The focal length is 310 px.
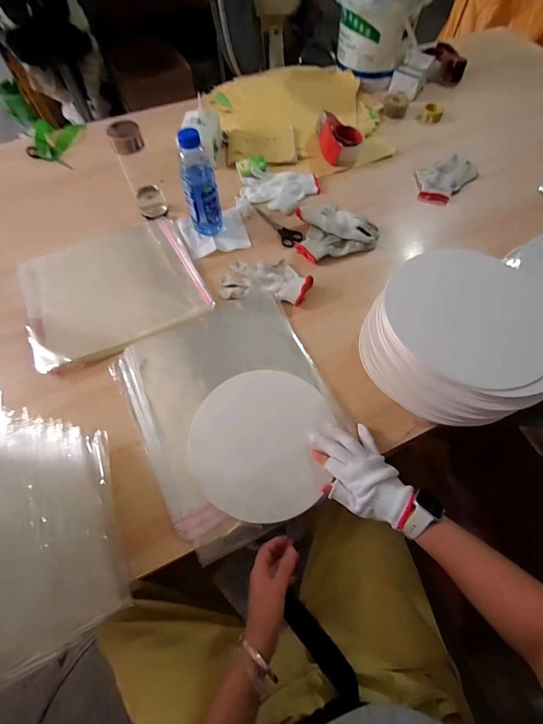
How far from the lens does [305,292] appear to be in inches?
24.83

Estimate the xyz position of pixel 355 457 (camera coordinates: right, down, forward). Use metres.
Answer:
(0.125, 0.142, 0.465)

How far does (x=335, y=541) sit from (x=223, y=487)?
0.675 ft

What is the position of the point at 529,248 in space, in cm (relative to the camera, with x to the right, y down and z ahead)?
(49.9, -22.1, 60.9)

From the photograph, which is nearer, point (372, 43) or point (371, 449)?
point (371, 449)

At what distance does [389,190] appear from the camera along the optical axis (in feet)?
2.67

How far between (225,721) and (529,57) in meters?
1.88

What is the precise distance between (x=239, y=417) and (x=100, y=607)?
290 millimetres

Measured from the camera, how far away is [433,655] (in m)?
0.42

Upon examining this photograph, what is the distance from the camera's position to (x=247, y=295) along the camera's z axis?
647 millimetres

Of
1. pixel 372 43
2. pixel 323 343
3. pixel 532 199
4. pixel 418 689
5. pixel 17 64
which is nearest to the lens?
pixel 418 689

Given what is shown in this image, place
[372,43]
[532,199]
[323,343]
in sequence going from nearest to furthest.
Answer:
[323,343] → [532,199] → [372,43]

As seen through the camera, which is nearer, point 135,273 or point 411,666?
point 411,666

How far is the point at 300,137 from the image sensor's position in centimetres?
90.2

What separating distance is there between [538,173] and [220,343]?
0.93m

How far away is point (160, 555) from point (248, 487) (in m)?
0.15

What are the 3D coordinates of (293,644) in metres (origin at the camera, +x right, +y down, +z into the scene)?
(0.032, 0.401, 0.446)

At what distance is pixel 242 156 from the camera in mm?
831

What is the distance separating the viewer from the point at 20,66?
1646mm

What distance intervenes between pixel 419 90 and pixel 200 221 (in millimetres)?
914

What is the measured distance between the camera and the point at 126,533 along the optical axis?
451mm

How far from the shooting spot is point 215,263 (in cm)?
68.8

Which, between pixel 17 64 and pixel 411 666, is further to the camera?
pixel 17 64
